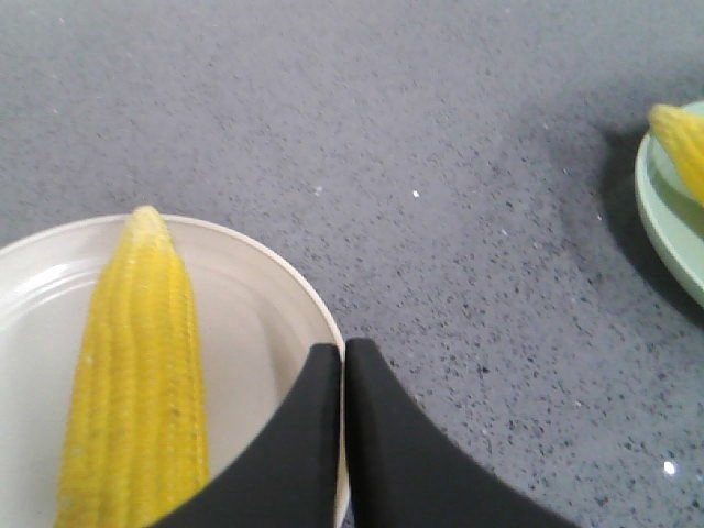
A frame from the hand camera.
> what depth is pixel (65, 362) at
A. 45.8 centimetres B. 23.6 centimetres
B. 23.6 centimetres
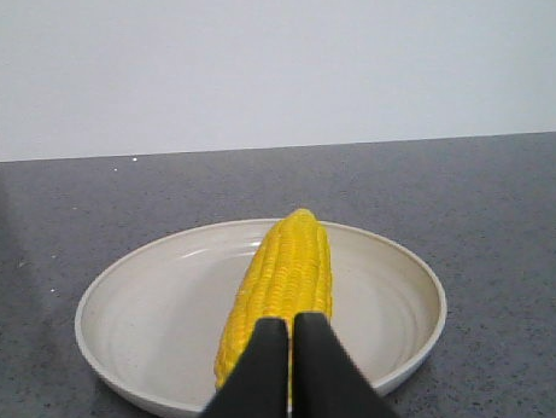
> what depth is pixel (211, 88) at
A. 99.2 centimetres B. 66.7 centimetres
B. 66.7 centimetres
